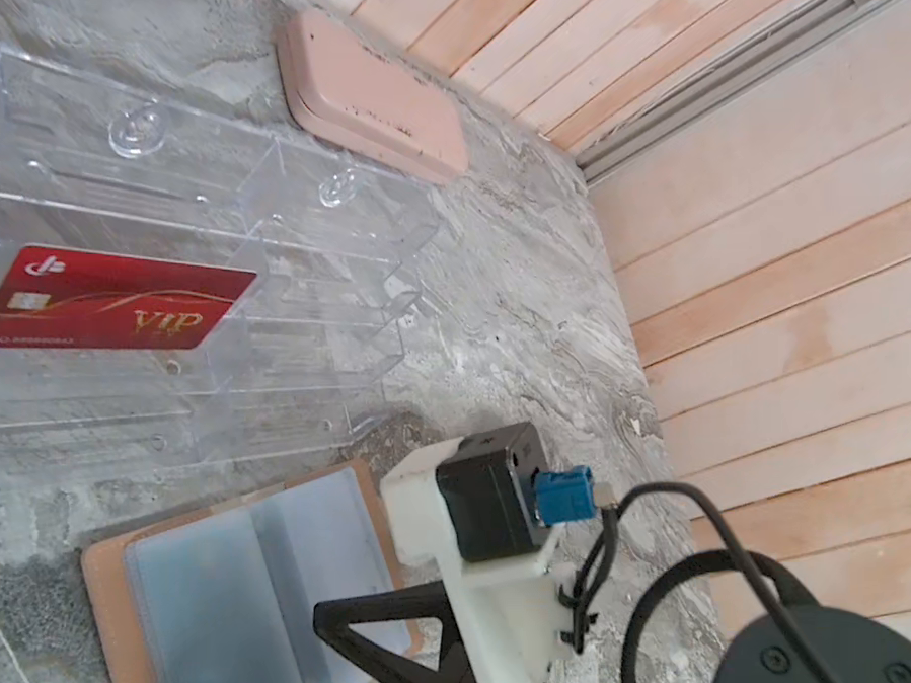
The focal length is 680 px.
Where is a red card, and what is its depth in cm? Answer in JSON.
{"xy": [76, 298], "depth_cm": 23.3}
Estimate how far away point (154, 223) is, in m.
0.331
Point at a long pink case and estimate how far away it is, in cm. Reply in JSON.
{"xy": [360, 99], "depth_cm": 44.9}
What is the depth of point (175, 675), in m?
0.265
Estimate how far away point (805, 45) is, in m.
0.746
